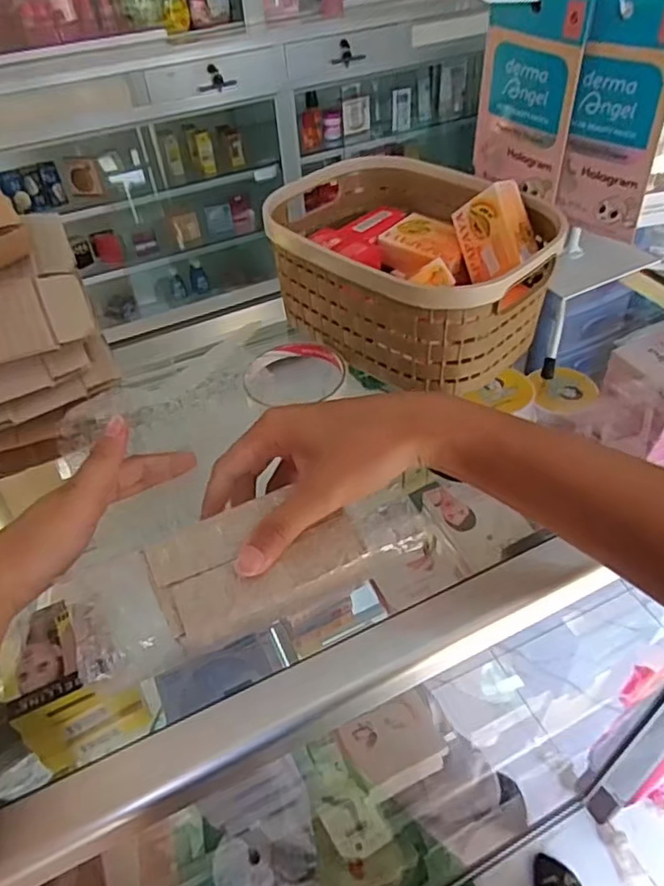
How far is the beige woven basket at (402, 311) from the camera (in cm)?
48.9
